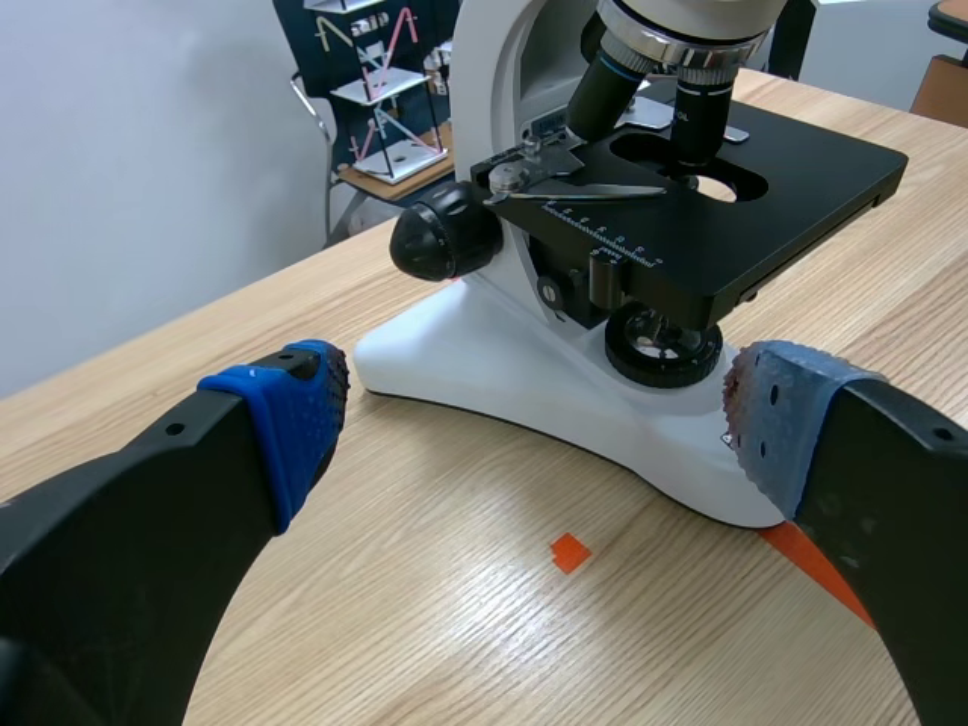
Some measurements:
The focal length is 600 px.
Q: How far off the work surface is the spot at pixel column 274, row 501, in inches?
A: 9.2
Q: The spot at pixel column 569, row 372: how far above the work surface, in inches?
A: 2.5
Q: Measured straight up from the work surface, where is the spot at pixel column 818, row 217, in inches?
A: 7.3
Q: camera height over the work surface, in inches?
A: 12.7
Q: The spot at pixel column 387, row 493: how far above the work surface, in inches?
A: 0.0
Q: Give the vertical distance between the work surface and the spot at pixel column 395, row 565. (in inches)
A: 0.0
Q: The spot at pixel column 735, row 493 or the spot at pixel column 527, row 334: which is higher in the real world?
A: spot at pixel column 527, row 334
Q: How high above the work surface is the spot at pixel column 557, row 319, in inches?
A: 3.0
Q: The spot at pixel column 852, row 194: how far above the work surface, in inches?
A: 7.3
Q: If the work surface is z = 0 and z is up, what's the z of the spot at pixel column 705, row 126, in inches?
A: 8.0
